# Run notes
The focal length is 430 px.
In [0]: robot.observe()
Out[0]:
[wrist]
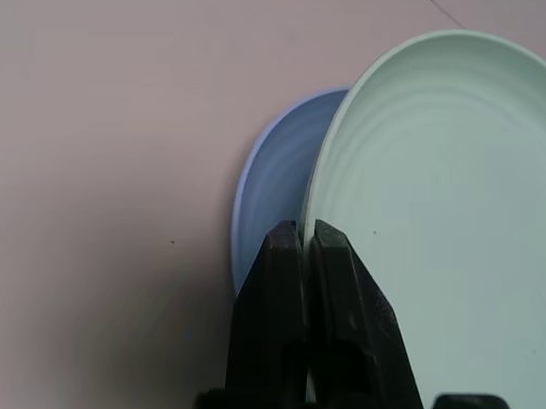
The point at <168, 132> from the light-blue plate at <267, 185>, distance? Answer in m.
0.053 m
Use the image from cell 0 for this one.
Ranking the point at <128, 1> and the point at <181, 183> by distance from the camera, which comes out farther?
The point at <128, 1>
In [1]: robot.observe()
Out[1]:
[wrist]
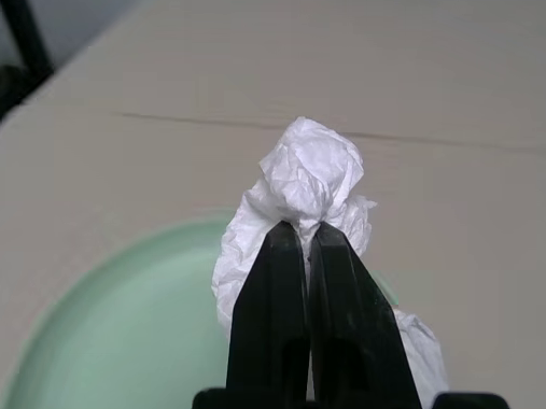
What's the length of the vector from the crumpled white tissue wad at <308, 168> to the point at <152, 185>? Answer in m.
0.237 m
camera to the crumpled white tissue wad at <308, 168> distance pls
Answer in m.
0.120 m
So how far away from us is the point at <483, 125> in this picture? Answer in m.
0.381 m
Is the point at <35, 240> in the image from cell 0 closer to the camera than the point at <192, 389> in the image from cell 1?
Yes
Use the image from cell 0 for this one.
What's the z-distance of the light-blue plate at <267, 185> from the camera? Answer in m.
0.193 m
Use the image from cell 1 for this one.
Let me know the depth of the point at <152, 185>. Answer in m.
0.332 m
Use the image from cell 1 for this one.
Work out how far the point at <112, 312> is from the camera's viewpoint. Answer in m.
0.225 m
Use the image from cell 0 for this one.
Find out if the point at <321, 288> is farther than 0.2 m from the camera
No
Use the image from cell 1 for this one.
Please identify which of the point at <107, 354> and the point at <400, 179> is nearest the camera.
The point at <107, 354>
